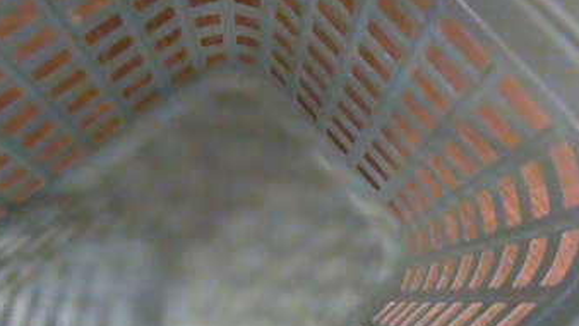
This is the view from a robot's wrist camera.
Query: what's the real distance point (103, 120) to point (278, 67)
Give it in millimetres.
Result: 133 millimetres.
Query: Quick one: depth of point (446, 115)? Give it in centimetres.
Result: 28.2 centimetres.
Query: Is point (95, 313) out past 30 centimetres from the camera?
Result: Yes.
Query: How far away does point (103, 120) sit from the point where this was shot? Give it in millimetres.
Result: 408 millimetres.
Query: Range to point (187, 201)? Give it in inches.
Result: 16.9 inches.
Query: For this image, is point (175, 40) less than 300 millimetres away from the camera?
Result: No.
